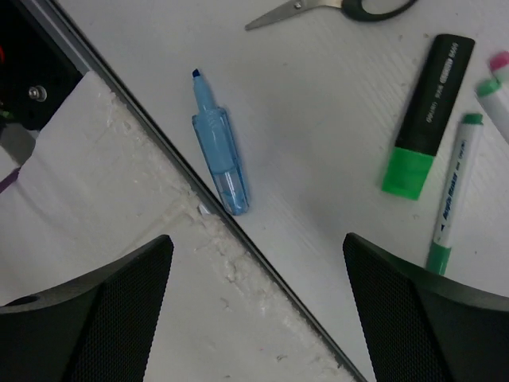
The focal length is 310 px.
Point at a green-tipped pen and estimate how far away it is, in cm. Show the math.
Pixel: (455, 191)
Endpoints: (444, 190), (464, 195)
Size in pixels = sqrt((464 - 444)**2 + (195 - 190)**2) = 21 px
Actual size ~ 1.3 cm
Depth = focal length * actual size / size in pixels = 310 * 1.3 / 21 = 19.2 cm
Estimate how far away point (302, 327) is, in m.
0.27
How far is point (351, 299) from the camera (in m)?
0.26
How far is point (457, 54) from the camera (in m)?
0.19
